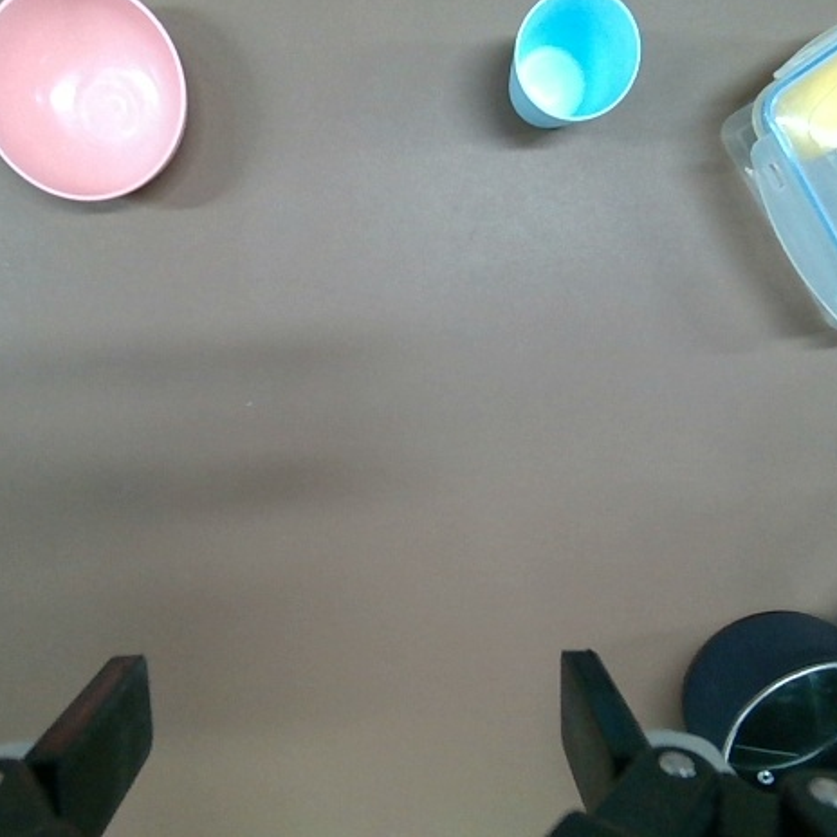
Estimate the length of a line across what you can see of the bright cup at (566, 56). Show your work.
True span ≈ 8.3 cm
Opposite edges: (513, 56), (639, 56)
Span in pixels = 639 - 513 = 126 px
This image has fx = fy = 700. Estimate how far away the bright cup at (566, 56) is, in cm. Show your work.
Depth = focal length × true span / span in pixels = 700 × 8.3 / 126 = 46.1 cm
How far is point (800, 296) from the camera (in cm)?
53.3
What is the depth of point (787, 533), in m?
0.573
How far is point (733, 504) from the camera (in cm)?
56.6
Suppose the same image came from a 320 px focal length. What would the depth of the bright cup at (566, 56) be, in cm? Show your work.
Depth = focal length × true span / span in pixels = 320 × 8.3 / 126 = 21.1 cm
